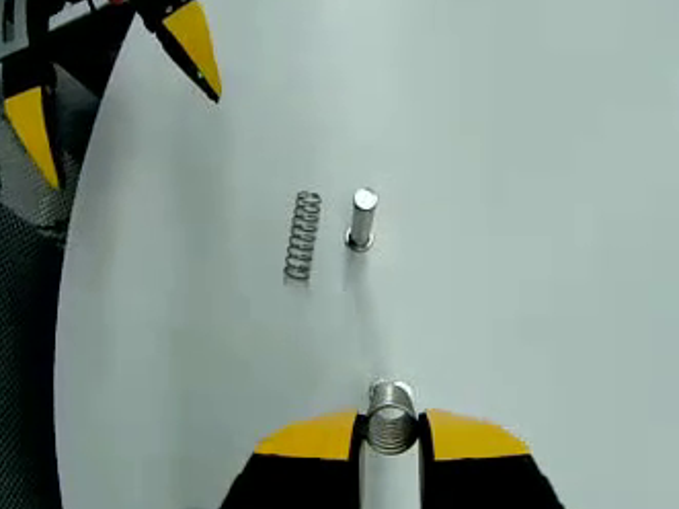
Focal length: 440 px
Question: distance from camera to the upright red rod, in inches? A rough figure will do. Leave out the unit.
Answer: not in this picture

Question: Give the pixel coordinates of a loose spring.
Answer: (300, 232)

